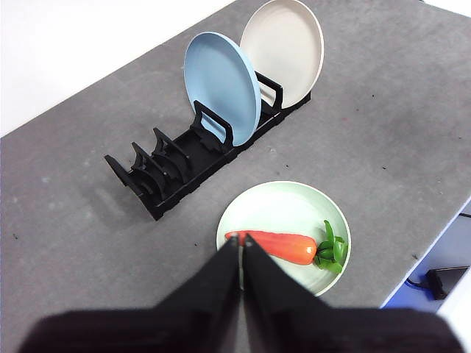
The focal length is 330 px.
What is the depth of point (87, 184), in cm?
64.3
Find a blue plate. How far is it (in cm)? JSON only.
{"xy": [221, 81], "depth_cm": 60.7}
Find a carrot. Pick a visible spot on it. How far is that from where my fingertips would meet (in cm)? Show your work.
Where the fingertips would meet: pixel (240, 244), depth ≈ 13.3 cm
Carrot: pixel (295, 248), depth ≈ 46.9 cm
Forward = object depth − fingertip depth = 46.9 − 13.3 = 33.6 cm
Right of the fingertips ≈ 7.7 cm
Down from the fingertips ≈ 7.3 cm
Distance = √(forward² + right² + down²) = √(33.6² + 7.7² + 7.3²) = 35.2 cm
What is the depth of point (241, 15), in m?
0.931
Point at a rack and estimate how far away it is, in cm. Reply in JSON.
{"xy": [164, 176], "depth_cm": 56.6}
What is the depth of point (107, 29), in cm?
78.1
